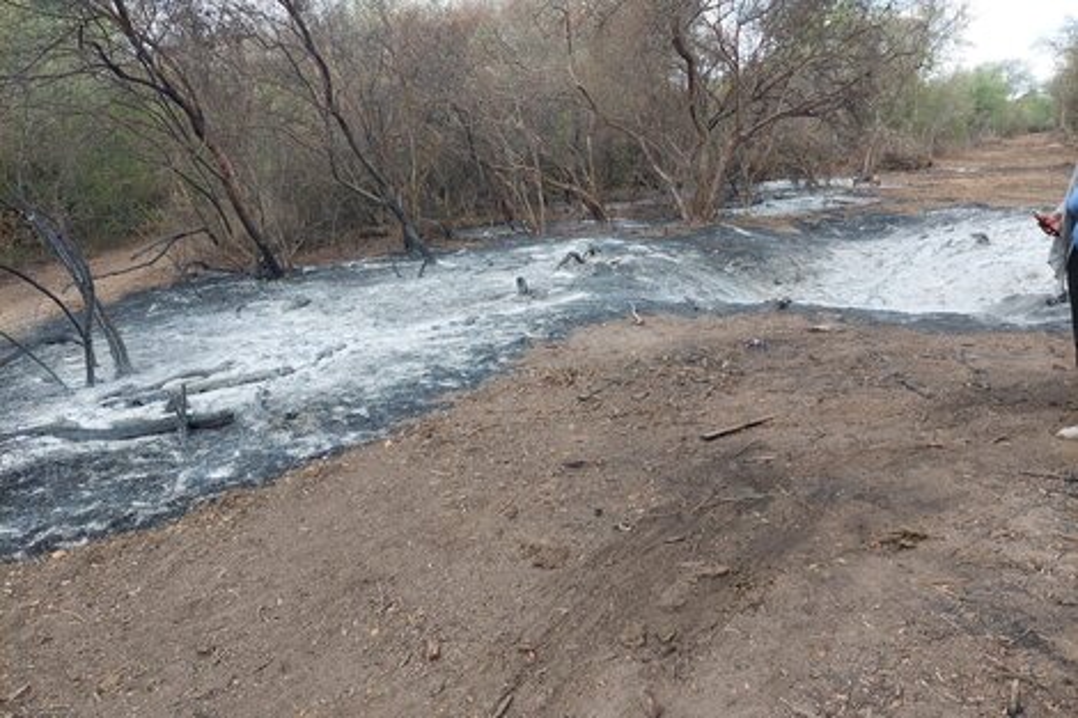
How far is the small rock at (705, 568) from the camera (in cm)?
336.7
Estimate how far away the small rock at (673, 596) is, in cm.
326.4
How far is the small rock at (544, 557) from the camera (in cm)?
372.3
